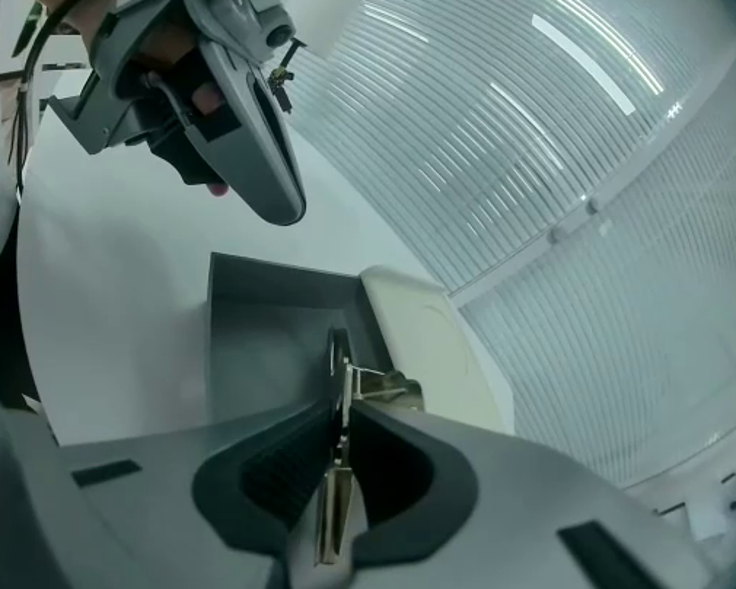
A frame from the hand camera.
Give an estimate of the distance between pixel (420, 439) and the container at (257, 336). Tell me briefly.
distance from pixel (420, 439) to the container at (257, 336) is roughly 0.145 meters
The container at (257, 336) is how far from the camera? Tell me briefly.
The container at (257, 336) appears at a camera distance of 0.163 meters.
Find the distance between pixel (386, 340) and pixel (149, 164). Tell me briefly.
As the crow flies, pixel (386, 340) to pixel (149, 164) is 0.334 meters.
